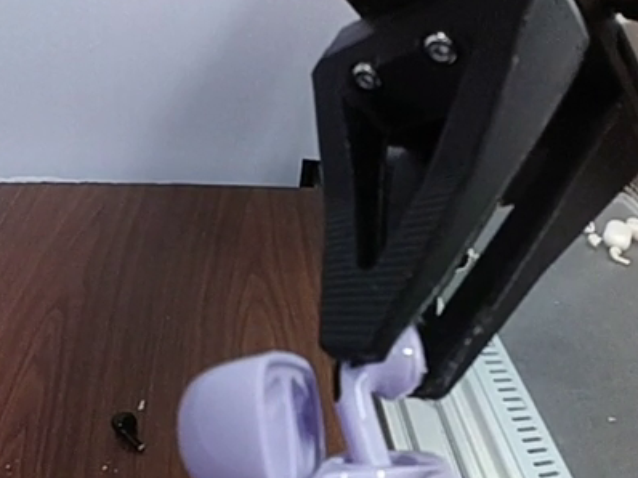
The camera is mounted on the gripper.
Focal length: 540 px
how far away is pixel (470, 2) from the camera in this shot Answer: 9.6 cm
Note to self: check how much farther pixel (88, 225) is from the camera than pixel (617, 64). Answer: 47.7 cm
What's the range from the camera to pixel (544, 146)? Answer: 11.0 cm
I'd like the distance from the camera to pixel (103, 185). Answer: 66.8 cm
